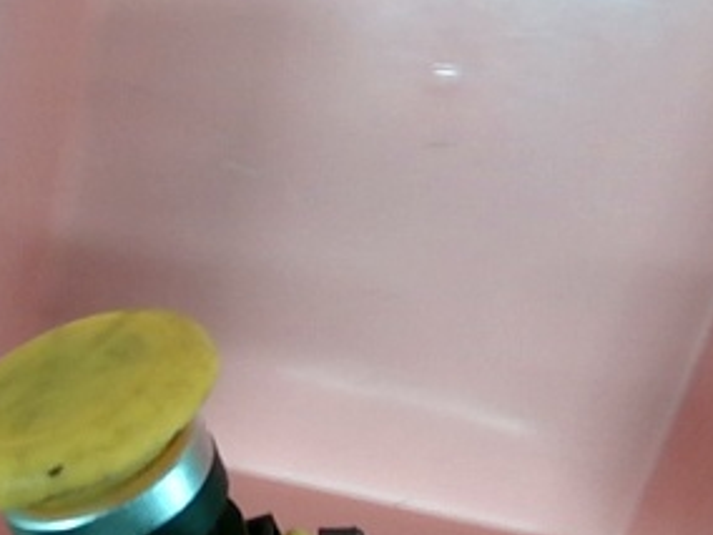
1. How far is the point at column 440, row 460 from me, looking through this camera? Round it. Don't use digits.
Thirty-five centimetres
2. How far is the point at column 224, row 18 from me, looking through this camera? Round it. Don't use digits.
Thirty centimetres
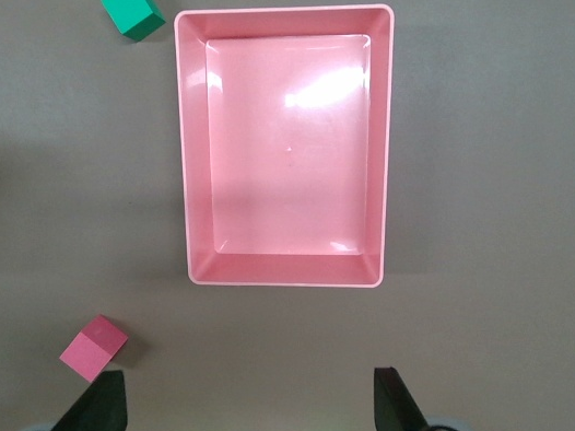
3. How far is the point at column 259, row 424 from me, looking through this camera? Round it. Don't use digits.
Sixty-nine centimetres
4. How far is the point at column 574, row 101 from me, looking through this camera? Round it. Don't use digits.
Fifty-five centimetres
